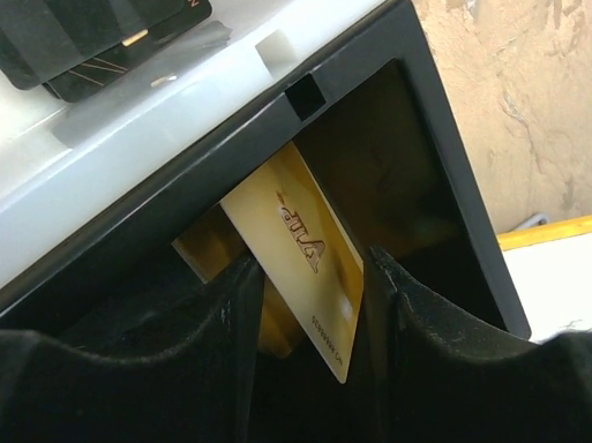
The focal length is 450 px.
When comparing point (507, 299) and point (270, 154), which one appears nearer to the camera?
point (270, 154)

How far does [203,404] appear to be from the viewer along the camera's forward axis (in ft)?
0.24

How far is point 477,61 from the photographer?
0.22 m

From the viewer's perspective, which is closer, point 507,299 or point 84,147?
point 84,147

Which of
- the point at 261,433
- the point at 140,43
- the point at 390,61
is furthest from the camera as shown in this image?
the point at 261,433

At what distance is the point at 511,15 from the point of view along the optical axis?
229 mm

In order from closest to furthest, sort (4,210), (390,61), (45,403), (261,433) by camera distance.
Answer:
1. (45,403)
2. (4,210)
3. (390,61)
4. (261,433)

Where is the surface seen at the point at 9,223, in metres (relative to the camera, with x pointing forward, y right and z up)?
(0.067, -0.041, 0.000)

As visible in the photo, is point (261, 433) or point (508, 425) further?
point (261, 433)

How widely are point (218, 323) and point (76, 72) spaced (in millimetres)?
86

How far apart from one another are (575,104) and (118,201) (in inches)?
11.76

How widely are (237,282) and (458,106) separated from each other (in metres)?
0.16

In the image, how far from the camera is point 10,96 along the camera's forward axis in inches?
4.90

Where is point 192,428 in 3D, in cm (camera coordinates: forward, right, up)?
(6.7, -1.5, -3.0)

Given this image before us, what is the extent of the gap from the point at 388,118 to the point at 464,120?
0.13 m

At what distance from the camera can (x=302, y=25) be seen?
8.3cm

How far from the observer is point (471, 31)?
8.51 inches

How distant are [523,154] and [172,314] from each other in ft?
0.78

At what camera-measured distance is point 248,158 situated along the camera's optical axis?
8.2 centimetres

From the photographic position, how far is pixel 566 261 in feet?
0.59

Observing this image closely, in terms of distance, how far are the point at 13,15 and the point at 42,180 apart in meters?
0.07

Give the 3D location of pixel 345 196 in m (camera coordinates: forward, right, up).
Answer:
(0.164, 0.018, 0.009)

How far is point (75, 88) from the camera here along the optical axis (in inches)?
4.99
